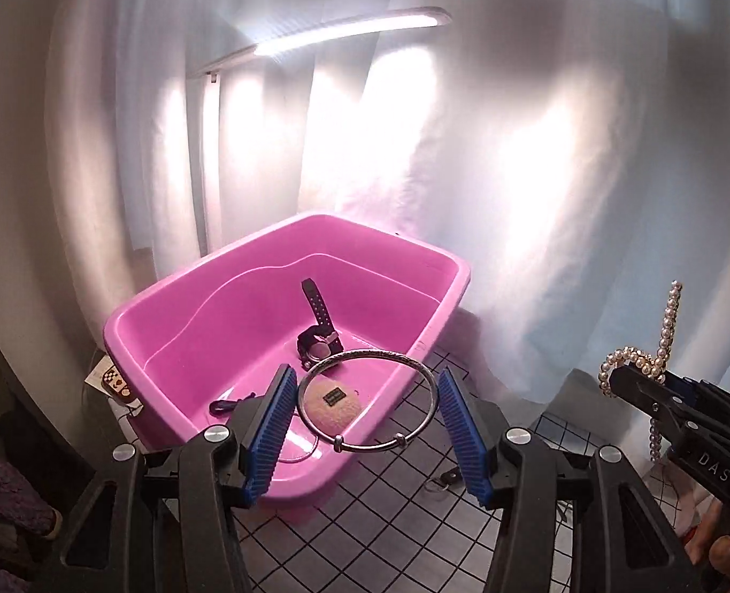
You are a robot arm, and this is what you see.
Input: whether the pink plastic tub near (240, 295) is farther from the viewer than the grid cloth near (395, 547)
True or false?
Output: True.
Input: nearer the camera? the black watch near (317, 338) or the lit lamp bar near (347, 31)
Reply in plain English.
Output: The lit lamp bar is the nearer one.
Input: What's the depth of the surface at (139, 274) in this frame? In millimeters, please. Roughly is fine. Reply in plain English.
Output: 478 mm.
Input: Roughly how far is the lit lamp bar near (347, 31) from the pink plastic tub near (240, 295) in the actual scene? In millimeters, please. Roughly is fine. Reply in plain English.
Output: I'd say 332 mm.
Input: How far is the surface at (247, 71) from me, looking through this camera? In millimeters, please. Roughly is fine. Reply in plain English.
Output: The surface at (247, 71) sits about 383 mm away.
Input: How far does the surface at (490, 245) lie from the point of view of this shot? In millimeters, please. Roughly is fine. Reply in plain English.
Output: It's about 424 mm away.
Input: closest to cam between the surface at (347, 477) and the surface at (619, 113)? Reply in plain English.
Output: The surface at (619, 113).
